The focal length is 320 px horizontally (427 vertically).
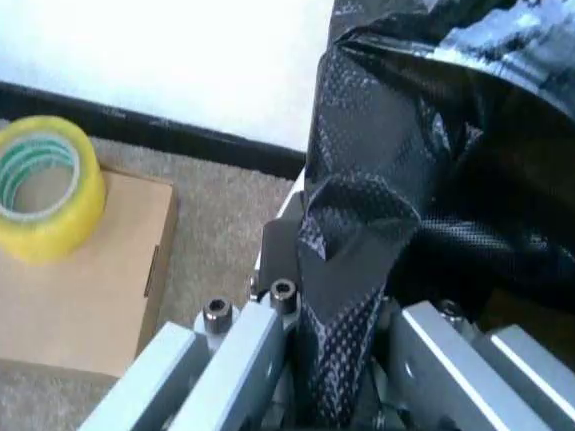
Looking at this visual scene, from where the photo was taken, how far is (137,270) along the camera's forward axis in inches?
14.58

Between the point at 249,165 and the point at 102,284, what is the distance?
0.791 feet

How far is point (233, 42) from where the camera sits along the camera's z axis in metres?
0.372

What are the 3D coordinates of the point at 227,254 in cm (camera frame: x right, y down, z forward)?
(-8.5, 4.2, 46.0)

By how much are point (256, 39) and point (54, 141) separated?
24.8 cm

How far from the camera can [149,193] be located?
1.338 feet

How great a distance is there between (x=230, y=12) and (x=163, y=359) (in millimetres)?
335

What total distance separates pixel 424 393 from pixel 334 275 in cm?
3.0

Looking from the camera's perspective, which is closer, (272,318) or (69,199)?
(272,318)

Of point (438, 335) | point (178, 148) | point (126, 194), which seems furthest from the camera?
point (178, 148)

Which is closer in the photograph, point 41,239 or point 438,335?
point 438,335

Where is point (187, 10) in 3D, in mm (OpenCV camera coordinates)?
(-108, -166, 346)

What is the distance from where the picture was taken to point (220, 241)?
464 millimetres

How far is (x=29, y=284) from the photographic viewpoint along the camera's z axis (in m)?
0.336

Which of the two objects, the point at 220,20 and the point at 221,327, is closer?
the point at 221,327

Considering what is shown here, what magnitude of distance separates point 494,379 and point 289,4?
33.6 centimetres

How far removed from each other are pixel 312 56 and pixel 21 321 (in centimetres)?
37.7

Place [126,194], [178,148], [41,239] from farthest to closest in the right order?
[178,148] → [126,194] → [41,239]

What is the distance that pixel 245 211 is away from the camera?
0.491m

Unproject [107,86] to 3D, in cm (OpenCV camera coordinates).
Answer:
(-24.1, -12.9, 42.6)

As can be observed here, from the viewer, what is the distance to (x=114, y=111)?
1.478 ft

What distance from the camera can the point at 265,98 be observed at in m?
0.426

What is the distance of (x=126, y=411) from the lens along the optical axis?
0.061 m
